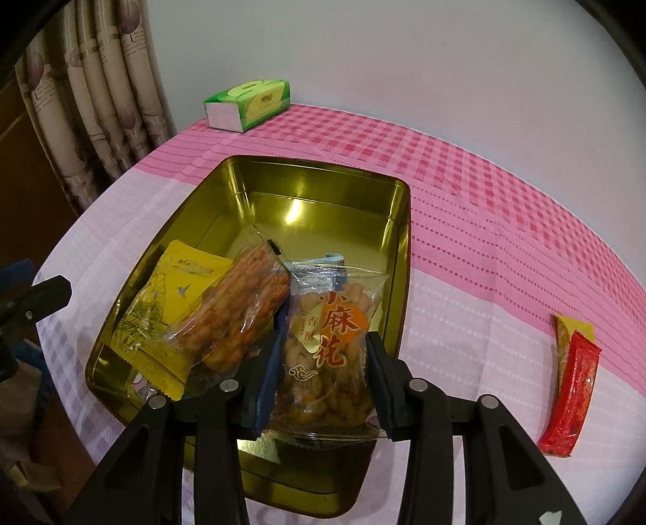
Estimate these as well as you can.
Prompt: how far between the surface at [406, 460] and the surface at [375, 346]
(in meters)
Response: Roughly 0.100 meters.

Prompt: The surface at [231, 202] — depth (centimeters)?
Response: Roughly 23.7 centimeters from the viewpoint.

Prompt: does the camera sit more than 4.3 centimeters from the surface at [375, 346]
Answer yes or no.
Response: Yes

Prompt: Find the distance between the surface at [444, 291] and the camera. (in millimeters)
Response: It's about 190 millimeters away.

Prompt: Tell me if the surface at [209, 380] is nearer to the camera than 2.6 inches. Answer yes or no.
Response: No

